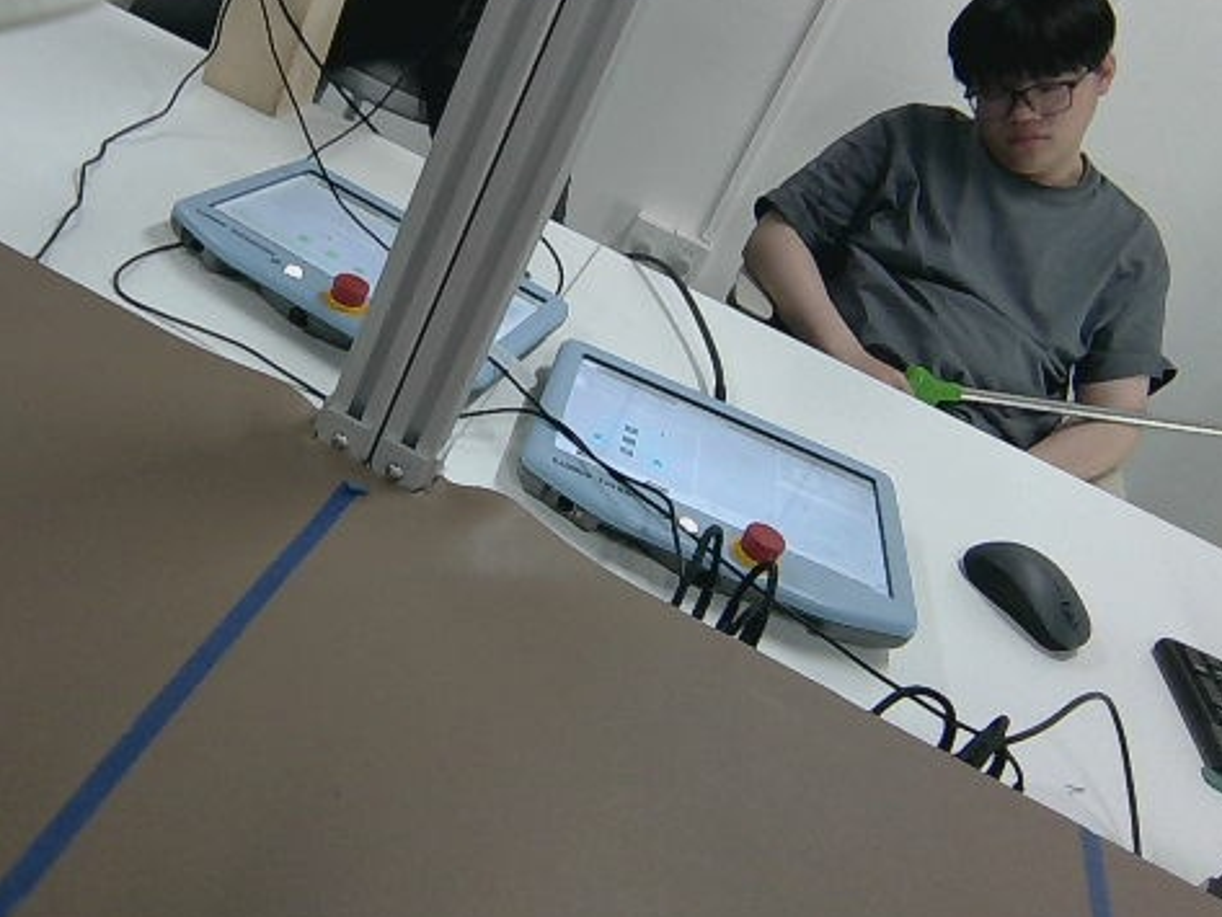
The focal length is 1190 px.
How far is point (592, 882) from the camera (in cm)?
45.8
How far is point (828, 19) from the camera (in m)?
2.283
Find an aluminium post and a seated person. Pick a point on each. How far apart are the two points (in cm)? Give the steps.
Aluminium post: pixel (505, 130), depth ≈ 53.9 cm
Seated person: pixel (995, 262), depth ≈ 163.7 cm
Gap in the image plane ≈ 71.8 cm
Depth gap = 163.7 - 53.9 = 109.8 cm
Straight-line distance = √(gap in the image plane² + depth gap²) = √(71.8² + 109.8²) = 131.2 cm
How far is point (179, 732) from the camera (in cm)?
45.0
